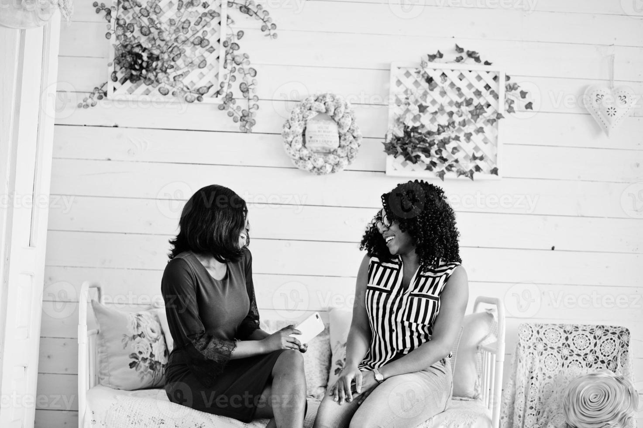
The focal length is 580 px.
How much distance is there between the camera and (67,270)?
243cm

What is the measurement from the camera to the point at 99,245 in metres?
2.43

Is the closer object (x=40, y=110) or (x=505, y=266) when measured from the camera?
(x=40, y=110)

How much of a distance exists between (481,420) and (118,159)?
1736mm

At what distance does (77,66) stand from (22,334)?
1.14m

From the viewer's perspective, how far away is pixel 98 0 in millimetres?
2463

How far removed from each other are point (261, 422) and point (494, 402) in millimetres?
782

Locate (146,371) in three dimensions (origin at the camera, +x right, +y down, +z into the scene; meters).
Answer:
(-0.63, 0.57, 2.08)

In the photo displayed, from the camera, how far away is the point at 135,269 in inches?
95.7

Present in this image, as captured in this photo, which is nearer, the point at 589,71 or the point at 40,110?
the point at 40,110

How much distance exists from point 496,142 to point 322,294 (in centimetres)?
99

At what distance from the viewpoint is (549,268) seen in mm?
2516

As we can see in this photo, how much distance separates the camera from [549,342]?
2.28 meters

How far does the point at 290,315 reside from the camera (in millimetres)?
2461

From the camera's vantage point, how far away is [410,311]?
6.20 ft

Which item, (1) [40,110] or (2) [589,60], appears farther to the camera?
(2) [589,60]

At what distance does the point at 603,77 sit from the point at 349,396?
1836 mm

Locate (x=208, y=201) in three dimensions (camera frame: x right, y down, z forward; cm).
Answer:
(-36, -4, 185)

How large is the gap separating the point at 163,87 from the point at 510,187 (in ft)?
5.09

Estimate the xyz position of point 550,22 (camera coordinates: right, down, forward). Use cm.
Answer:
(101, -84, 255)

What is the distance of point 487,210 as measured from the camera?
251cm
